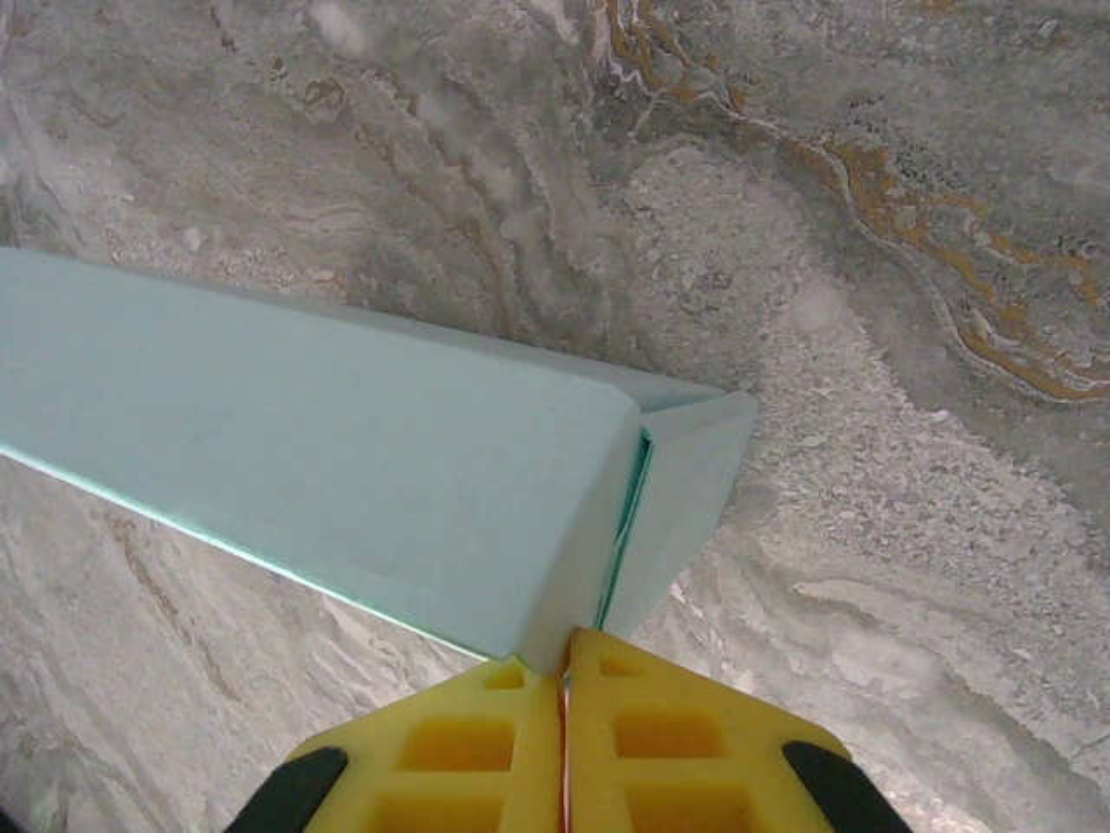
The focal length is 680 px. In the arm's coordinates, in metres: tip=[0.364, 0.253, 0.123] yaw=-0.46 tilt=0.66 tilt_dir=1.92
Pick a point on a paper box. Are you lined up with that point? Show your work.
Paper box: pixel (498, 495)
Spot straight below the gripper: (753, 540)
Offset right in the image ~ -0.005 m
Offset up in the image ~ 0.026 m
Image right, in the arm's axes = (cos(yaw), sin(yaw)) = (cos(-0.46), sin(-0.46)) = (0.896, -0.444)
Image up, in the arm's axes = (-sin(yaw), cos(yaw)) = (0.444, 0.896)
Move = offset right * image right + offset up * image up = -0.005 * (0.896, -0.444) + 0.026 * (0.444, 0.896) = (0.007, 0.026) m
Target = tip + move = (0.364, 0.253) + (0.007, 0.026) = (0.371, 0.279) m
Distance to move = sqrt(0.007**2 + 0.026**2) = 0.027 m
Lined up (within 0.02 m)? 0.027 >= 0.02, so no
